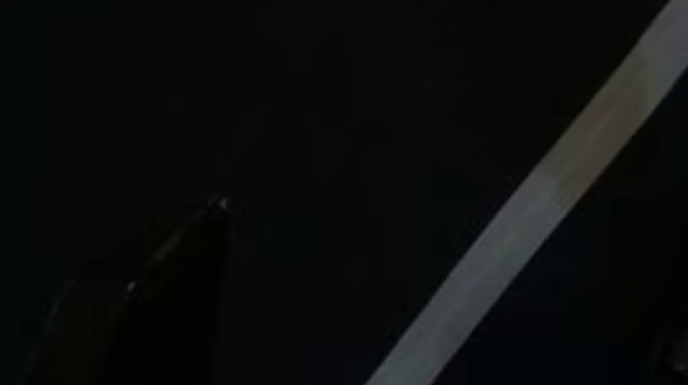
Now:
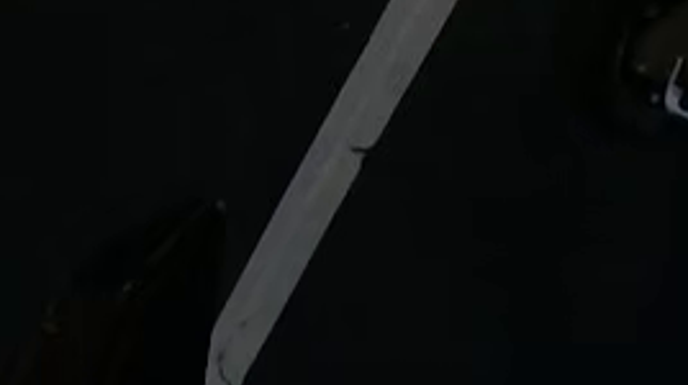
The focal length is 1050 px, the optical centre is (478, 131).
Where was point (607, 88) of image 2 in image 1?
[639, 376]
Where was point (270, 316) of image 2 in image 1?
out of view
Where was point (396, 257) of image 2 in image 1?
out of view
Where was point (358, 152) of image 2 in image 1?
out of view
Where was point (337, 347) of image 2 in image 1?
out of view
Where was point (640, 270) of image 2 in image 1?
out of view
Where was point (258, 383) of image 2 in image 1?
out of view
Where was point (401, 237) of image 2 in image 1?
out of view
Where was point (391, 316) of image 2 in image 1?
out of view
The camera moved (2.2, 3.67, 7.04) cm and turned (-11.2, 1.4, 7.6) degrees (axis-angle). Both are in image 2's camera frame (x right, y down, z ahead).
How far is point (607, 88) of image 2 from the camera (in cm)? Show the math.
Same point in image 1: (639, 376)
Lens distortion: small
Without the rotation = (639, 376) rotated by (11.2, -1.4, -7.6) degrees = (626, 146)
Disparity in y = 146 - 88 = 58 px
Pixels from centre = 146 - 131 = 15 px
Depth = (focal length × move down - pixels from centre × move ahead) / disparity = (1050 × 3.67 - 15 × 7.04) / 58 = (3853.5 - 105.6) / 58 = 3747.9 / 58 = 64.6 cm
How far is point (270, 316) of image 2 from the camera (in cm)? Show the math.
Same point in image 1: out of view, so can't triangulate
Estimated depth ≈ 69.2 cm
